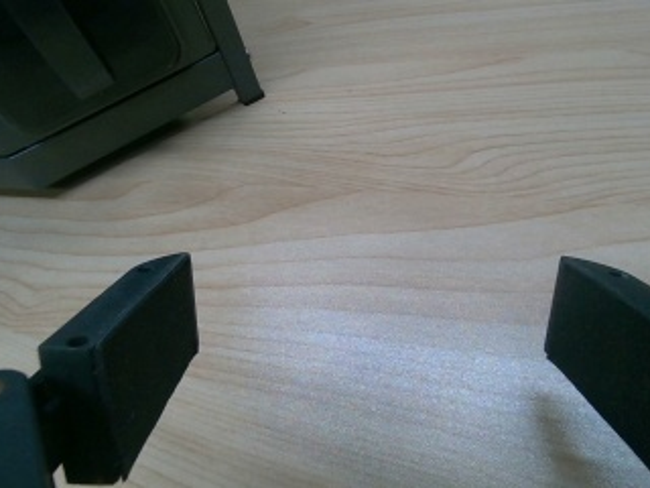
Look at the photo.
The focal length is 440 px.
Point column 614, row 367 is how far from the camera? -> Approx. 0.076 m
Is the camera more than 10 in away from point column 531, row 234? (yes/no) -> No
